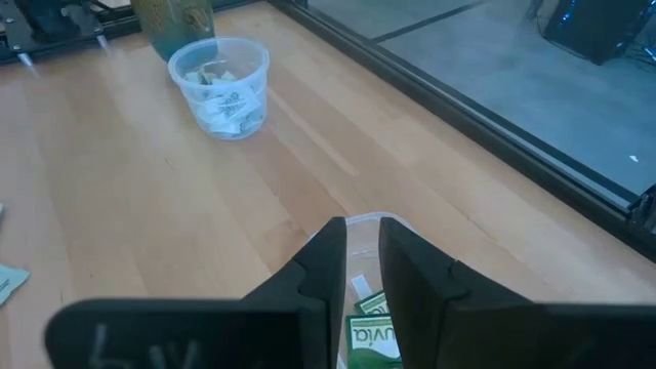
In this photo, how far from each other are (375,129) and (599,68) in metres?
2.668

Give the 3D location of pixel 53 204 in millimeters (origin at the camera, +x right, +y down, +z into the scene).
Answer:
(-288, 23, 342)

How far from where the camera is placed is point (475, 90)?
6.823 feet

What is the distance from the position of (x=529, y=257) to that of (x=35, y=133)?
58.1 cm

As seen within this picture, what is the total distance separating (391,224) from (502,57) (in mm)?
2736

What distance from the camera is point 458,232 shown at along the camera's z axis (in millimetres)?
314

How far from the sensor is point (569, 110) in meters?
1.932

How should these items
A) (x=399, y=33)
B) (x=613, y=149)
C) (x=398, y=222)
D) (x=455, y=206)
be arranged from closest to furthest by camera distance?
(x=398, y=222) < (x=455, y=206) < (x=613, y=149) < (x=399, y=33)

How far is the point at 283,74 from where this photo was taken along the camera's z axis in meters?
0.527

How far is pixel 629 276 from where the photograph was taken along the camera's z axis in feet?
0.912

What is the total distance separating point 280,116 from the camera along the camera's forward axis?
0.450m

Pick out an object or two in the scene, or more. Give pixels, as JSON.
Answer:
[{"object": "clear plastic cup", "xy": [218, 84]}]

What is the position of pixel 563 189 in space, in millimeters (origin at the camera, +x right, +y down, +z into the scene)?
(246, 7, 347)

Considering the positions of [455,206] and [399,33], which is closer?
[455,206]

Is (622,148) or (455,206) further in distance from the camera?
(622,148)

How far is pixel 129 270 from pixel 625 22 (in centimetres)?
302.3

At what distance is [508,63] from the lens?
7.627 ft

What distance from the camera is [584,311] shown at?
0.034 metres
